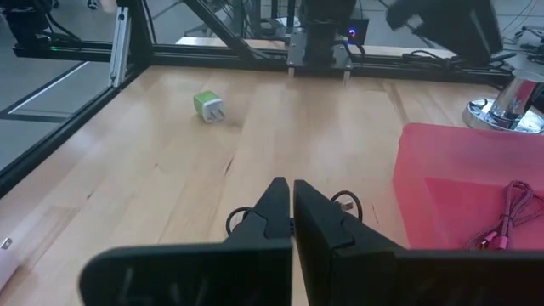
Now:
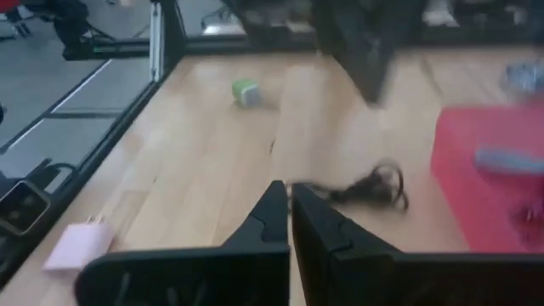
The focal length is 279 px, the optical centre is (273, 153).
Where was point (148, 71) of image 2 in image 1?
[108, 76]
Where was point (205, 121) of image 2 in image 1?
[160, 133]
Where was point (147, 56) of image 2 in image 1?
[109, 60]
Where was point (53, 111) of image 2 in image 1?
[10, 112]
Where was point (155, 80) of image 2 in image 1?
[114, 86]
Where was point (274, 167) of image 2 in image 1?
[229, 186]
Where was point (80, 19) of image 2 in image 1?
[41, 14]
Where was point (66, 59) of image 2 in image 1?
[18, 55]
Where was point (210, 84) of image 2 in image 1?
[173, 95]
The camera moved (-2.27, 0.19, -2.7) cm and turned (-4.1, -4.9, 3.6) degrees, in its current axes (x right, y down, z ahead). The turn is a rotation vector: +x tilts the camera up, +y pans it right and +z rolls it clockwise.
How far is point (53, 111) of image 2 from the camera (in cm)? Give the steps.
Same point in image 1: (10, 112)
Lens distortion: small
Corrected for the turn = (10, 112) rotated by (4.1, 4.9, -3.6) degrees = (47, 110)
Parallax in x = 47 - 53 = -6 px, too small to triangulate
Depth by eye: about 190.0 cm
